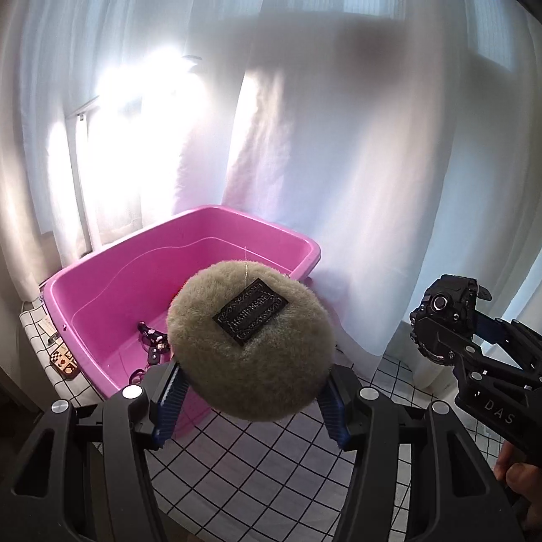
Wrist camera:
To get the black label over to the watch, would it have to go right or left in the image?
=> right
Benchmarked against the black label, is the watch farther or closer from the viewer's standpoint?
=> farther
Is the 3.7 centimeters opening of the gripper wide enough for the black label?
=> yes
